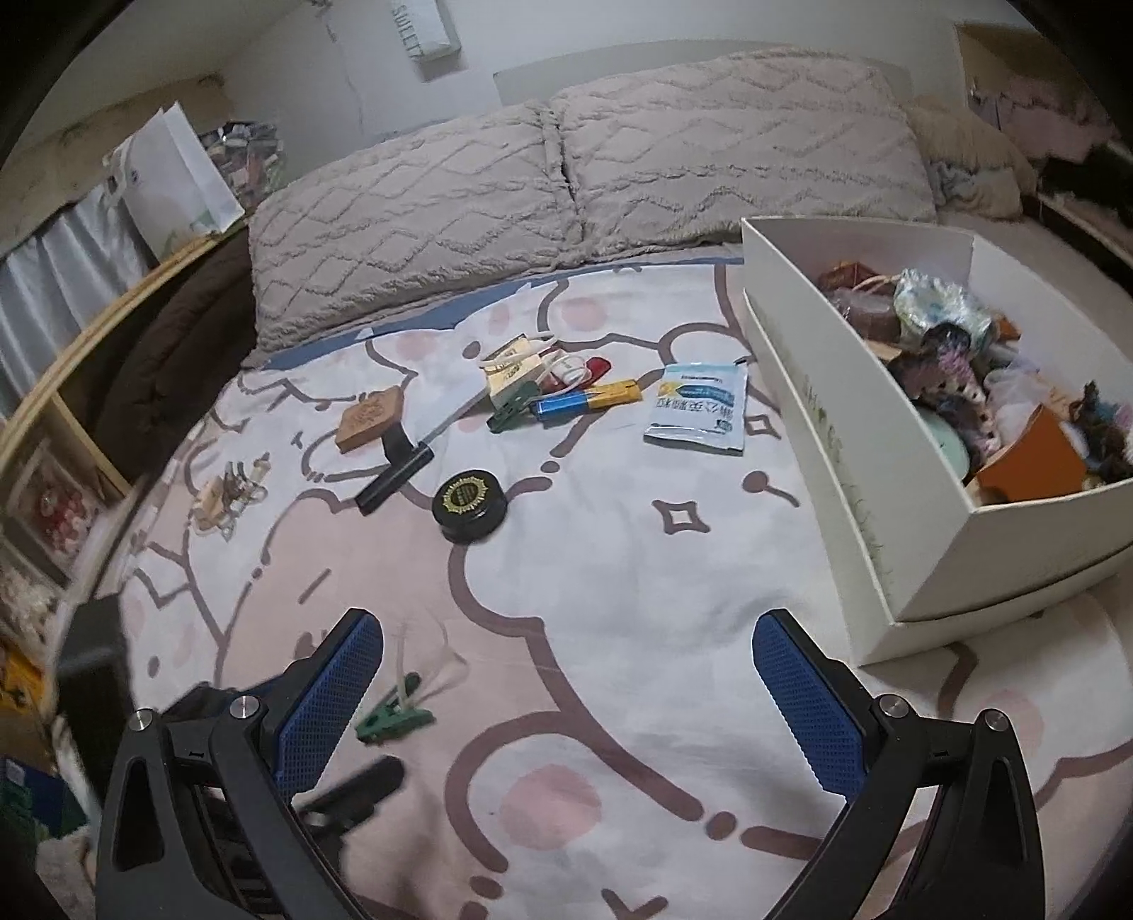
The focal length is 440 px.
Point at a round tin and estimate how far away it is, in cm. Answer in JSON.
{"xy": [470, 504], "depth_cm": 27.4}
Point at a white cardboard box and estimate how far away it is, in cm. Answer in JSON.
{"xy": [884, 453], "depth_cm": 13.9}
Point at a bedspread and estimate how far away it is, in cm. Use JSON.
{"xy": [637, 566], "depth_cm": 23.1}
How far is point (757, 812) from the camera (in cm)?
13.2
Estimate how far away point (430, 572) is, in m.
0.266
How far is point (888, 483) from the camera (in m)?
0.139
